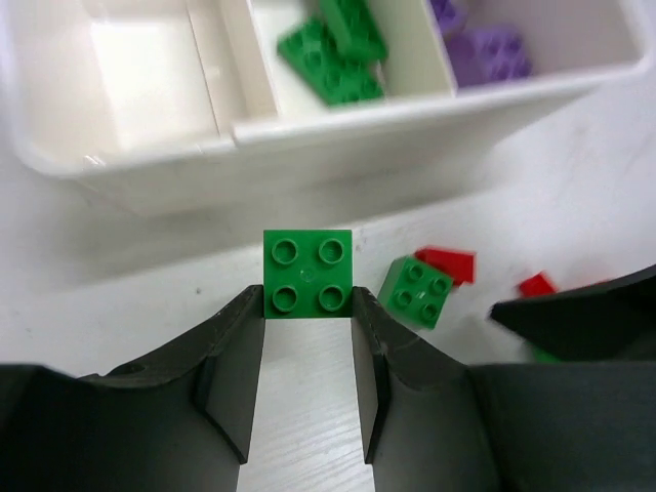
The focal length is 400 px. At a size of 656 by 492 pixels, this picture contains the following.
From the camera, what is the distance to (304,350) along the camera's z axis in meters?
0.22

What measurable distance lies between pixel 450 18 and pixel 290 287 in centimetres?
21.1

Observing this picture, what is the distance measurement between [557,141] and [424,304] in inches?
6.65

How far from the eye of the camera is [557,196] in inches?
10.97

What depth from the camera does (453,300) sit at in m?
0.25

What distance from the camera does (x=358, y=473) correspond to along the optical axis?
21.7 cm

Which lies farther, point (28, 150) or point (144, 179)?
point (144, 179)

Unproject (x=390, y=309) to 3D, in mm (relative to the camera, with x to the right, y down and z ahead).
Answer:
(32, 31, 218)

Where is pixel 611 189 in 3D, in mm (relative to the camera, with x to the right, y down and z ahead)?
(206, -46, 291)

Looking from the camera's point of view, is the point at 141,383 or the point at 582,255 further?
the point at 582,255

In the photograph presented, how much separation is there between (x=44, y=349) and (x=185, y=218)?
92 mm

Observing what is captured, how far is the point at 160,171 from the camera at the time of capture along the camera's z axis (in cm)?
14.2

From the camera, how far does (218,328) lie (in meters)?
0.10

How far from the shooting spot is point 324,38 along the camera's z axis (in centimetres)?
23.8

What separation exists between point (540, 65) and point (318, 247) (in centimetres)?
19.1

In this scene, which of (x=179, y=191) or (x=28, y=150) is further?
(x=179, y=191)

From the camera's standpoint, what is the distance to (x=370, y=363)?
0.09m

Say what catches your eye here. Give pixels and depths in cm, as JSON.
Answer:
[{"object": "green brick", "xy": [308, 273], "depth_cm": 14.0}, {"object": "tray", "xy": [338, 128], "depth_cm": 14.8}]
